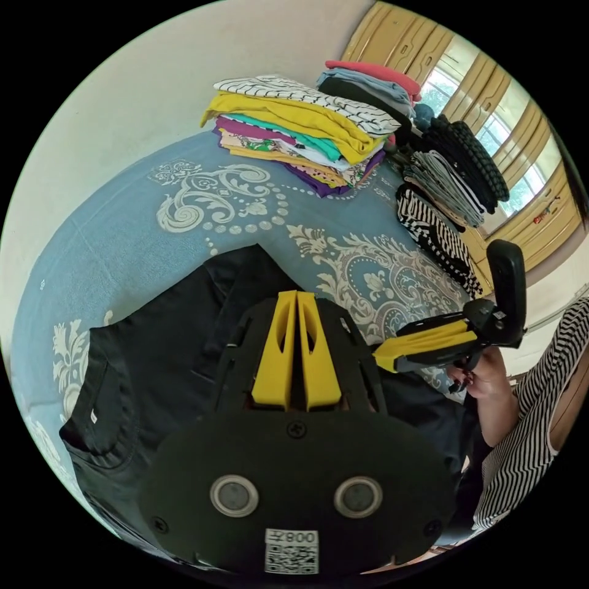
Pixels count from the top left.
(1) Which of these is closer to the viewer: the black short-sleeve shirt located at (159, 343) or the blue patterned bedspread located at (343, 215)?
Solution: the black short-sleeve shirt
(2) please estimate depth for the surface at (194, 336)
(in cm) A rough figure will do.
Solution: Looks like 19 cm.
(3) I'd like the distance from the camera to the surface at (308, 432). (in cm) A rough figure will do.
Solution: Close to 5 cm.
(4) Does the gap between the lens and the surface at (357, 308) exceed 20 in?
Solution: No.
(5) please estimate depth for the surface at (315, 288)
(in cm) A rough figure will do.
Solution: Roughly 26 cm.
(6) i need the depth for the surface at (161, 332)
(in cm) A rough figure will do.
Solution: It's about 18 cm away.
